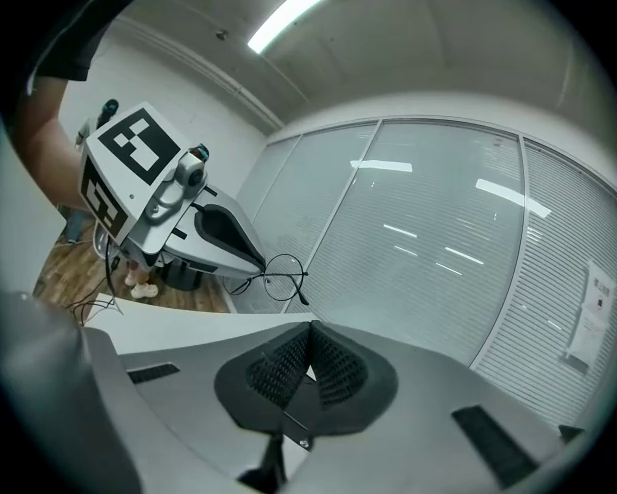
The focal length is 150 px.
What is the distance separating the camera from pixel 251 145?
2.64m

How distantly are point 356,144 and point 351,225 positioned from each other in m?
0.82

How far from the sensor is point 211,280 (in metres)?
2.06

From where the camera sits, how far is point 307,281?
108.3 cm

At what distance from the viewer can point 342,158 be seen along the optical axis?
123.7cm

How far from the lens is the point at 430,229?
679 mm

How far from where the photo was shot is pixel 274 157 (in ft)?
7.14

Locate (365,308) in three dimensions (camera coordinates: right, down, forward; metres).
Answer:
(0.320, 0.348, 0.787)

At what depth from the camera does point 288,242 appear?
1.34m

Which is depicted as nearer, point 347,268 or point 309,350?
point 309,350

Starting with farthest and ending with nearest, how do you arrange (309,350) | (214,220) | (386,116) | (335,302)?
(386,116) → (335,302) → (214,220) → (309,350)

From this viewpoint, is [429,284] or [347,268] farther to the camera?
[347,268]

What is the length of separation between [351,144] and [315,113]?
1.38 m

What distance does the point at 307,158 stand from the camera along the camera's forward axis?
1589 millimetres

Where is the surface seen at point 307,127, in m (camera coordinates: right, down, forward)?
(-0.019, -1.759, 1.874)

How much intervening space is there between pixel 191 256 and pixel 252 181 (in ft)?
8.88

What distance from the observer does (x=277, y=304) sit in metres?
1.21

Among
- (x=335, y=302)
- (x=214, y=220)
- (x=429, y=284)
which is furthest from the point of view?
(x=335, y=302)

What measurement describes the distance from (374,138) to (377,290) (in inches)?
48.42

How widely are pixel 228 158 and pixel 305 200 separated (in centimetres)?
227.0

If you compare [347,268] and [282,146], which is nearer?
[347,268]

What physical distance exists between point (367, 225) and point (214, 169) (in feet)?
9.55

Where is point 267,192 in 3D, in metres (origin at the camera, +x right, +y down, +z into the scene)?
(-0.546, -0.724, 1.901)
